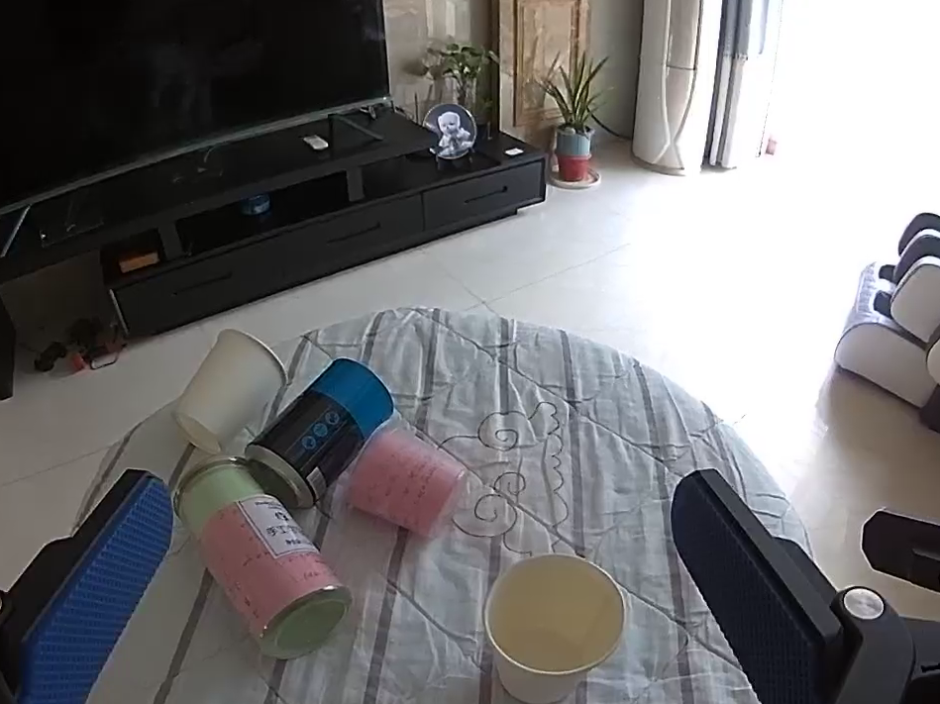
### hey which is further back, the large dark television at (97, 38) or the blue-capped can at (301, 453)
The large dark television

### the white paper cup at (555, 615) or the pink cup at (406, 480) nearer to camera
The white paper cup

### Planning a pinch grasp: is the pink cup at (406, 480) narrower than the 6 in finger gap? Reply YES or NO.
YES

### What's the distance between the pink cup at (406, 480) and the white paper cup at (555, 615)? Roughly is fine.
15 cm

